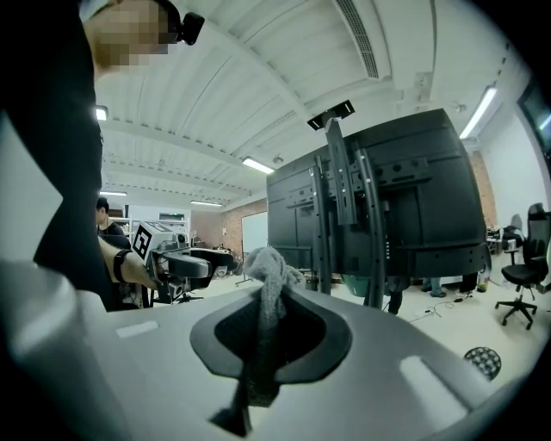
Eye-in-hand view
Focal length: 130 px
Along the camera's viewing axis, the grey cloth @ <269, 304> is 8.1 centimeters out.
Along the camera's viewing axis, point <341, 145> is 49.4 centimeters out.
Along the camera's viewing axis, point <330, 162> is 63.6 centimeters out.
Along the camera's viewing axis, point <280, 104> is 142.7 centimeters out.
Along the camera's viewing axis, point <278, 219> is 90.0 centimeters out.
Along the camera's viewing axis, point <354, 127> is 167.3 centimeters out.
